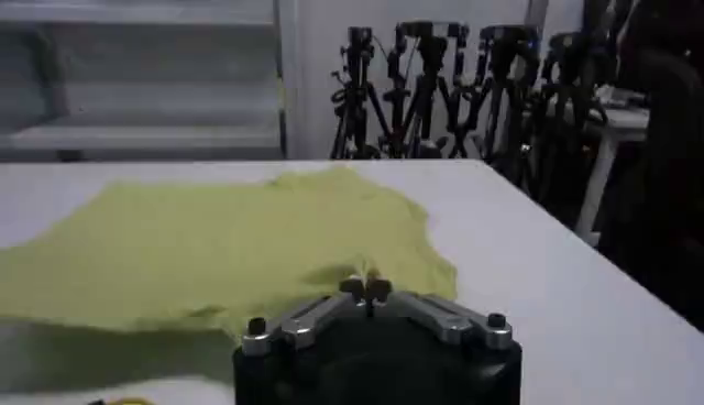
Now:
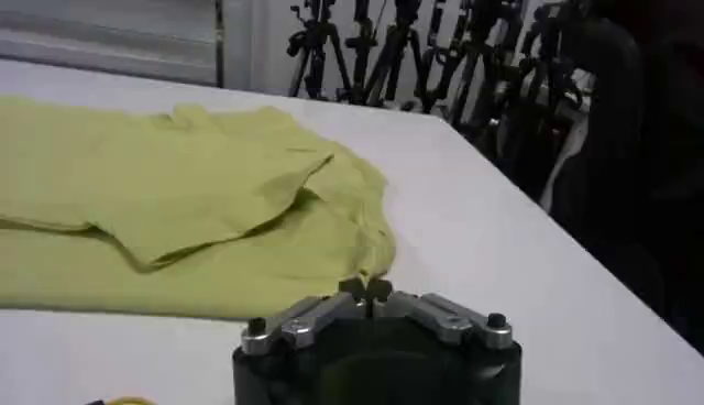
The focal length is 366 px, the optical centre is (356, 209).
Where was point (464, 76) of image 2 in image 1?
[492, 110]
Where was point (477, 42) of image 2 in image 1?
[500, 79]
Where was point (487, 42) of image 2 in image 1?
[509, 76]
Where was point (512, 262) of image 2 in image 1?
[554, 277]
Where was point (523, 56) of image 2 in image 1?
[544, 82]
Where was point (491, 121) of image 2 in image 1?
[522, 147]
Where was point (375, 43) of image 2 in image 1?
[408, 93]
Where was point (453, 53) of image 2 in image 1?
[478, 88]
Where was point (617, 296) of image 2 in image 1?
[636, 295]
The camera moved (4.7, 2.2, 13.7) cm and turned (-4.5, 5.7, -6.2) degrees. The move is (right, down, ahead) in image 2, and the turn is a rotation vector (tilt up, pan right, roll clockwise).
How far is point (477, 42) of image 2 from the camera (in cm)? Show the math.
Same point in image 1: (500, 79)
Lens distortion: small
With the camera's turn undone = (500, 79) rotated by (4.5, -5.7, 6.2) degrees = (477, 65)
Parallax in y = 65 - 42 = 23 px
Pixels from centre = 65 - 209 = -144 px
Depth = (focal length × move down - pixels from centre × move ahead) / parallax = (366 × 2.2 - (-144) × 13.7) / 23 = (805.2 - (-1972.8)) / 23 = 2778 / 23 = 120.8 cm
